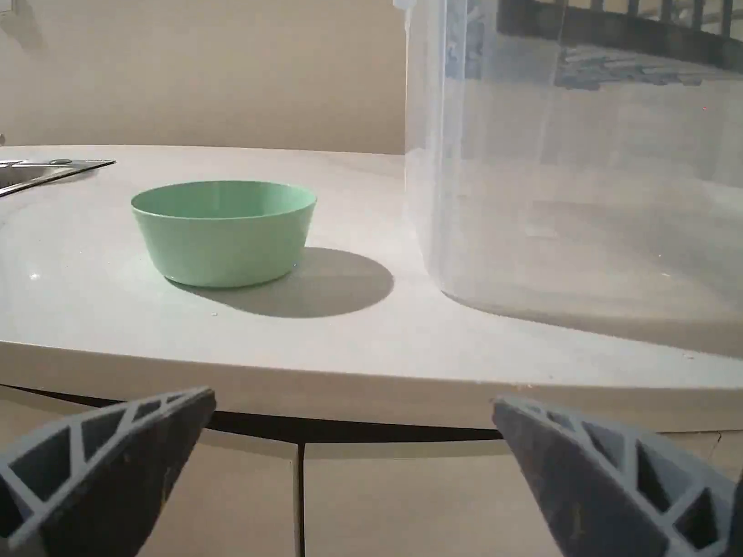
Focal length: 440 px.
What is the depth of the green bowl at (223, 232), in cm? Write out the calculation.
Actual size ≈ 9.8 cm
Edge pixels: (142, 234), (307, 234)
Apparent size = 307 − 142 = 165 px
Distance from the camera = focal length × actual size / apparent size = 440 × 9.8 / 165 = 26.1 cm
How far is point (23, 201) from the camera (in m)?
0.461
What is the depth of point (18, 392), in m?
0.202
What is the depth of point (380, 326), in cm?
23.1
